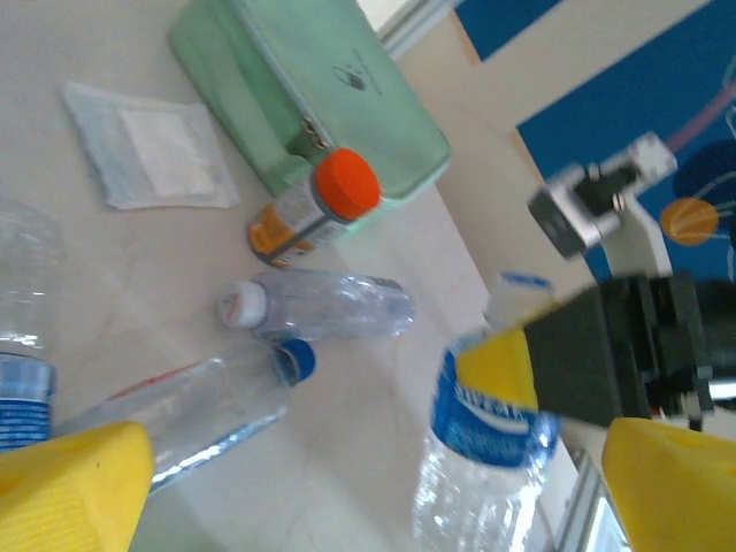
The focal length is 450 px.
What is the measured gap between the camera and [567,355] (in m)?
0.18

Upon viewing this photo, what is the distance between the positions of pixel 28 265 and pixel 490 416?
22.0 centimetres

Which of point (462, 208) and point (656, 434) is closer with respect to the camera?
point (656, 434)

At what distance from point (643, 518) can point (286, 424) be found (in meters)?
0.28

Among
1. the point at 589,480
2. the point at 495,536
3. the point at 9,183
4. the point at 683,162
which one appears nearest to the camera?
the point at 495,536

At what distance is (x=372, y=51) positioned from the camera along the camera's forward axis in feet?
1.61

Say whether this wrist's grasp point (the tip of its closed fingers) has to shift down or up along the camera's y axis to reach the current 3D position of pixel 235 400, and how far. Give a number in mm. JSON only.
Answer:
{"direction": "down", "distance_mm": 36}

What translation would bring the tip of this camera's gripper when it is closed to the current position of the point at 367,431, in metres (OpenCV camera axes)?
(-0.003, 0.099, 0.294)

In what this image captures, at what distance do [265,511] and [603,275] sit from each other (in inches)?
21.80

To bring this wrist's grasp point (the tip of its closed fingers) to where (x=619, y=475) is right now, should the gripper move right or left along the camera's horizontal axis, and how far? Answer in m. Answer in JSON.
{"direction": "right", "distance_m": 0.048}

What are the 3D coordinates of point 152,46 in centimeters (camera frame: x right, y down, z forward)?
(-18.6, -19.7, 38.5)

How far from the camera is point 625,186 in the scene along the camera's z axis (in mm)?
218

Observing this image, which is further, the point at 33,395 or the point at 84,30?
the point at 84,30

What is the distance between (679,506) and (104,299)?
0.29 meters

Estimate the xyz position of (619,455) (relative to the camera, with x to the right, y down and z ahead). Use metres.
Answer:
(0.049, 0.036, 0.088)

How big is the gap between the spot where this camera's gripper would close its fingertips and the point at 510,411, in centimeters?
12.9

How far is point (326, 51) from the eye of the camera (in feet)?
1.39

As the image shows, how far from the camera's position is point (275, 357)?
0.29 meters

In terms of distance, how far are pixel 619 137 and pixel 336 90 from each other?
412 mm

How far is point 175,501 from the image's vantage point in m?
0.26

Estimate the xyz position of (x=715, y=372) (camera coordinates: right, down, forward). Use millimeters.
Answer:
(152, 42, 196)

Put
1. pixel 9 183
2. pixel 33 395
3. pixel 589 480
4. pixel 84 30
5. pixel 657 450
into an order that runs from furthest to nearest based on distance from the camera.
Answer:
1. pixel 589 480
2. pixel 84 30
3. pixel 9 183
4. pixel 33 395
5. pixel 657 450

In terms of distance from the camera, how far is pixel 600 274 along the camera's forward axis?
0.64m

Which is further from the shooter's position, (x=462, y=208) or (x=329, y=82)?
(x=462, y=208)

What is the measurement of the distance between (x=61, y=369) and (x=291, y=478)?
0.535 ft

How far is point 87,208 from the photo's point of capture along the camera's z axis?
28.9 centimetres

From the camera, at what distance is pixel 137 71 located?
36.3 cm
